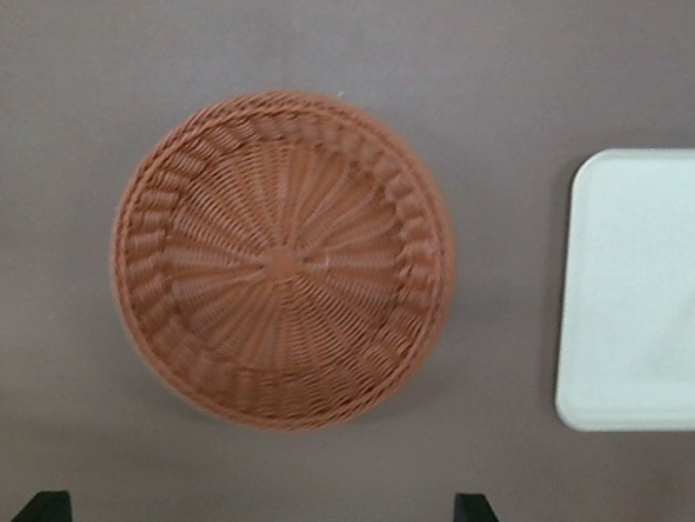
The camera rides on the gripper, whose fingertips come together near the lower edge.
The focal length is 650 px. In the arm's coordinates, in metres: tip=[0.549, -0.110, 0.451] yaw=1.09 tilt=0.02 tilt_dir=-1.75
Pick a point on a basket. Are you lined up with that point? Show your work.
Basket: at (284, 257)
Where the gripper would land: (310, 270)
Offset right in the image: about -0.024 m
Offset up in the image: about 0.011 m
Image right, in the arm's axes = (cos(yaw), sin(yaw)) = (cos(1.09), sin(1.09)) = (0.462, 0.887)
Image up, in the arm's axes = (-sin(yaw), cos(yaw)) = (-0.887, 0.462)
Move = offset right * image right + offset up * image up = -0.024 * (0.462, 0.887) + 0.011 * (-0.887, 0.462) = (-0.021, -0.016) m
Goal = tip + move = (0.549, -0.110) + (-0.021, -0.016) = (0.528, -0.126) m
Length of the move = sqrt((-0.021)^2 + (-0.016)^2) = 0.026 m
Lined up (within 0.02 m)? 0.026 >= 0.02, so no
